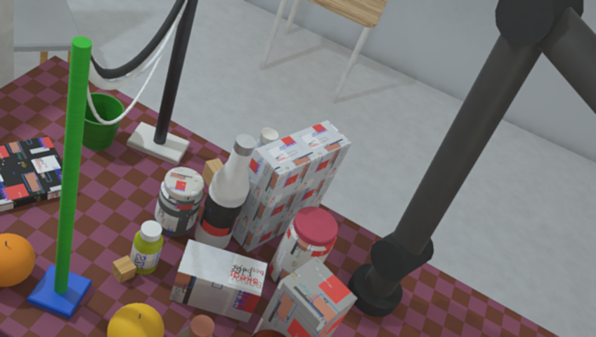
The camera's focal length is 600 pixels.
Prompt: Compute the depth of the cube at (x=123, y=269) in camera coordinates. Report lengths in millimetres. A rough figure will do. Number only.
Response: 905

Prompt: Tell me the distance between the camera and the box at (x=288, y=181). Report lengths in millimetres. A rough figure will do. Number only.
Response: 939

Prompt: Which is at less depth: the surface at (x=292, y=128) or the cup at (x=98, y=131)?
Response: cup at (x=98, y=131)

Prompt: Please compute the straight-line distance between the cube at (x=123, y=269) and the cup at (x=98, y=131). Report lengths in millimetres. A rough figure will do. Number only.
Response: 268

